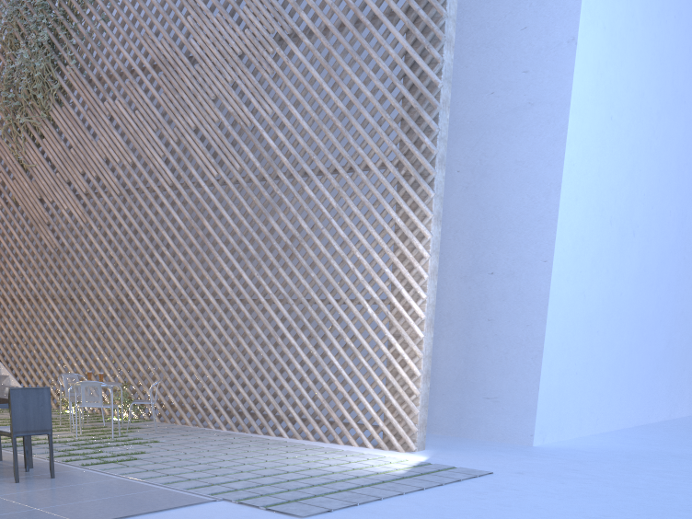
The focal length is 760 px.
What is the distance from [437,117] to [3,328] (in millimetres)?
4221

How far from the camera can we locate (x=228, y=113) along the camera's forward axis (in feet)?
18.6

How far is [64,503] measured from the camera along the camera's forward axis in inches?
110

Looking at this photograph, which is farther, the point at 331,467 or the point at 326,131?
the point at 326,131

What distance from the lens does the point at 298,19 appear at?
5.43 m

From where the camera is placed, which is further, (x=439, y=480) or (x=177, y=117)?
(x=177, y=117)

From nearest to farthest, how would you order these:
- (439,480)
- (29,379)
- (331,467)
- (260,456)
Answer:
1. (439,480)
2. (331,467)
3. (260,456)
4. (29,379)

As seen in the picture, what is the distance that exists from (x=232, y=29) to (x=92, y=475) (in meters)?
3.24

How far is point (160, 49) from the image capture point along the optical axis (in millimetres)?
5959

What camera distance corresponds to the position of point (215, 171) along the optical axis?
18.5 ft

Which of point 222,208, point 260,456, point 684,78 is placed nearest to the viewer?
point 260,456

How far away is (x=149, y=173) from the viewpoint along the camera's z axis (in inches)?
238

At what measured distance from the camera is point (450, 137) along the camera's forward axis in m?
5.92

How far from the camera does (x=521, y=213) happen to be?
217 inches

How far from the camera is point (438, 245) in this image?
4.91 meters

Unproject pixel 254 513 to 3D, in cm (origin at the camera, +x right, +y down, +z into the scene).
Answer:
(-35, 94, 281)

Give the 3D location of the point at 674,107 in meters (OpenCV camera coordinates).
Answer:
(2.63, -1.11, 7.02)

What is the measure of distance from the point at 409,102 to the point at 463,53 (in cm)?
115

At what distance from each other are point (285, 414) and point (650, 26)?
3815mm

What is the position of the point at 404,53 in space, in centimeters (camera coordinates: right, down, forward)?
(32, -108, 503)

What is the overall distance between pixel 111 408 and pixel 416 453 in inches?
76.4

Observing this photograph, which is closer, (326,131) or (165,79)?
(326,131)

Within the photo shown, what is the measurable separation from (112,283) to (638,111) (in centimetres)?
409
